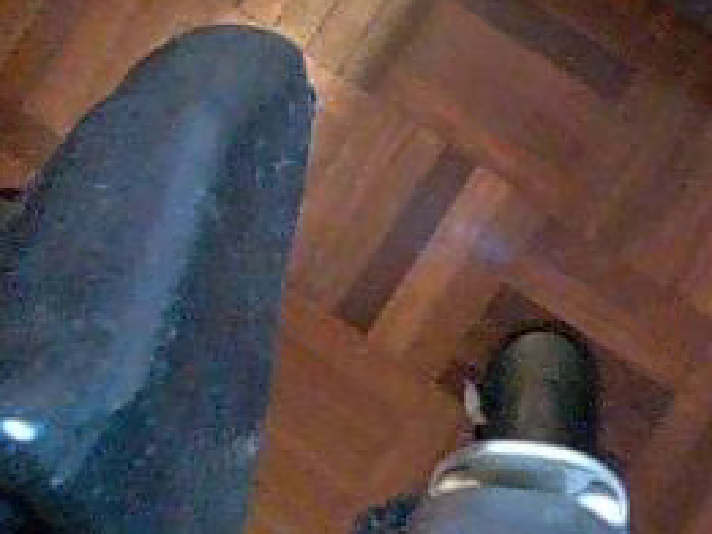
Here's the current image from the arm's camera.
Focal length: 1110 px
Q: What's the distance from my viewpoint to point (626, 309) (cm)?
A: About 66.3 centimetres.
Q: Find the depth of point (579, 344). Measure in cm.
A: About 66.9 centimetres.
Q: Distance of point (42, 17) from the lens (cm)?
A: About 70.1 centimetres.
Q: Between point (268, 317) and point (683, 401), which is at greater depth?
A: Point (683, 401).
